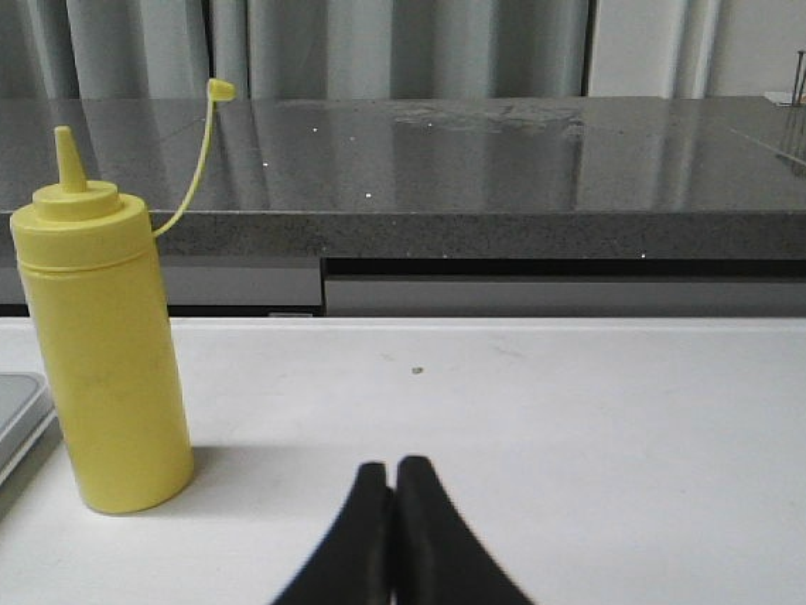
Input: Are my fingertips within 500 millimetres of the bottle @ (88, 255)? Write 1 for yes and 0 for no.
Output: 1
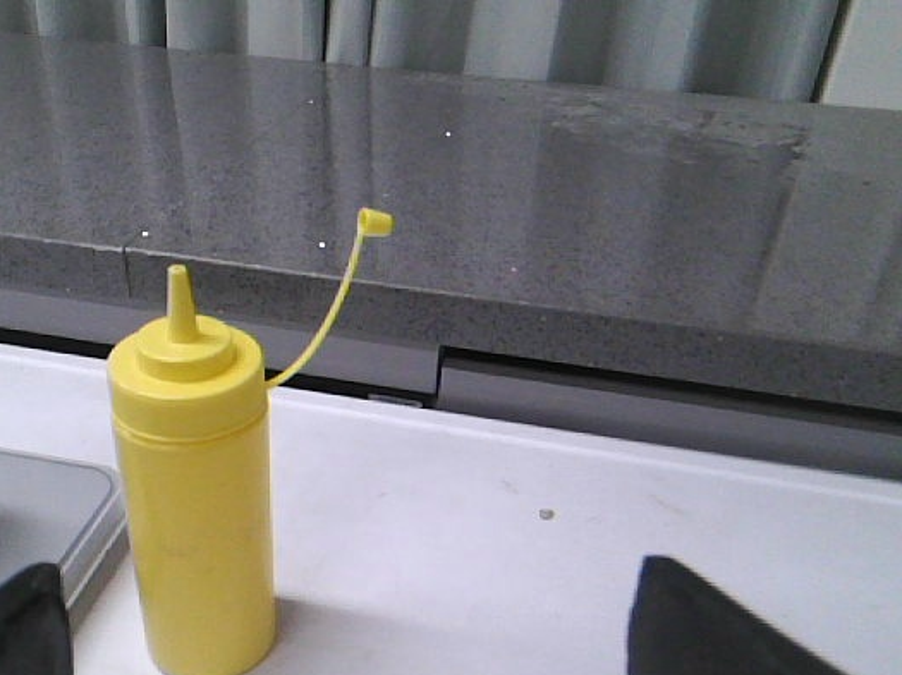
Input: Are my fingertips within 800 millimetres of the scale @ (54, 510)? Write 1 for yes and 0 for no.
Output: 1
